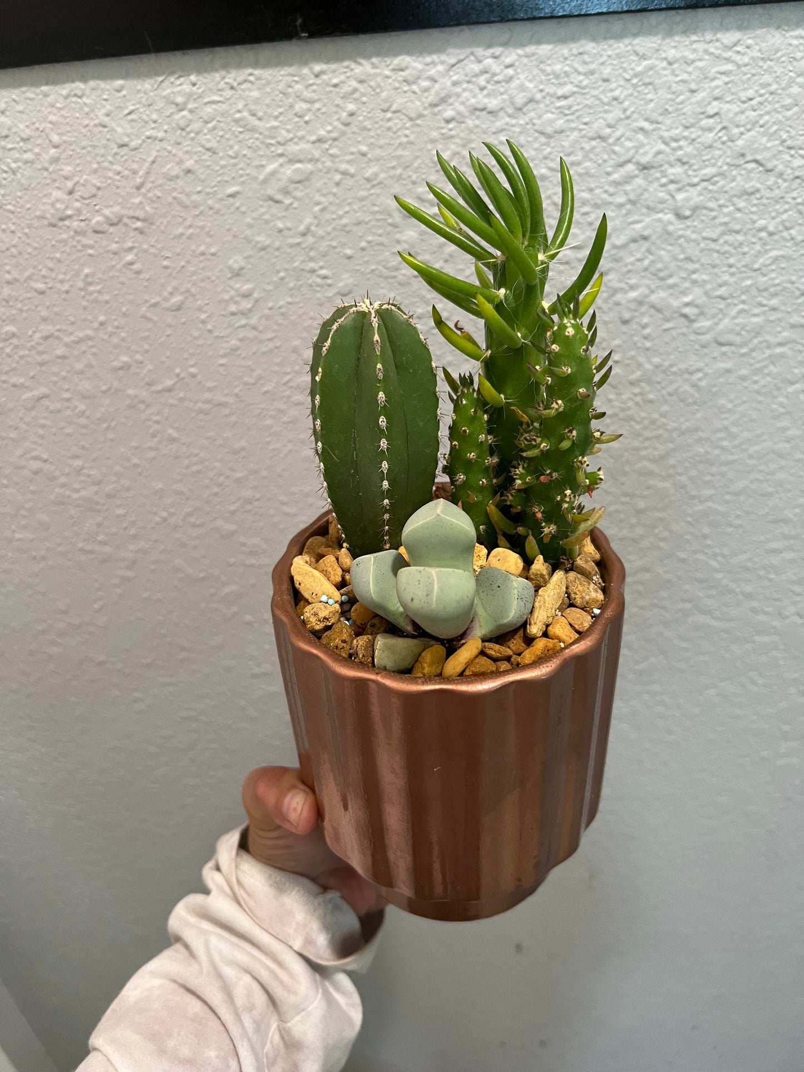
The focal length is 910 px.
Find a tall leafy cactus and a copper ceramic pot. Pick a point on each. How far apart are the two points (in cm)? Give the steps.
Tall leafy cactus: pixel (522, 350), depth ≈ 32.1 cm
Copper ceramic pot: pixel (452, 758), depth ≈ 31.4 cm
Offset in the image plane ≈ 14.5 cm
Depth offset = 32.1 - 31.4 = 0.7 cm
Distance = √(offset in the image plane² + depth offset²) = √(14.5² + 0.7²) = 14.5 cm
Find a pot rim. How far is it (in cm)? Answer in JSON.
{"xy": [438, 684], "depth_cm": 30.1}
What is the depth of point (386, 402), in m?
0.308
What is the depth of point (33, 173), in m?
0.461
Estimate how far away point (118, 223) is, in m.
0.465
